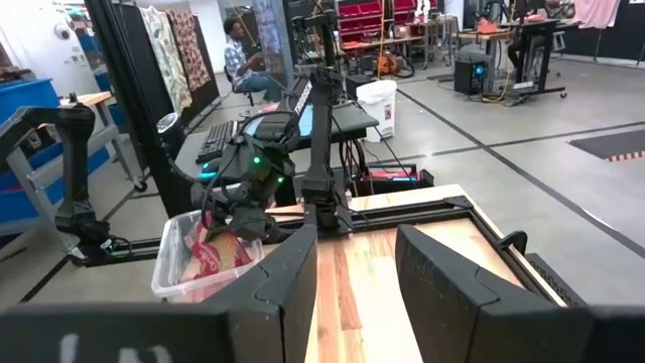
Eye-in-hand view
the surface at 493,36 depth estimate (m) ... 5.0
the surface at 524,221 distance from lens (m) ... 2.3
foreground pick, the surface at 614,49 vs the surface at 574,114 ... surface at 574,114
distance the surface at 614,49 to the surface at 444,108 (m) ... 3.1
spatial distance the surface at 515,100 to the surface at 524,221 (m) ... 3.4
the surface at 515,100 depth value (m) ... 5.0
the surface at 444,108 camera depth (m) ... 5.1
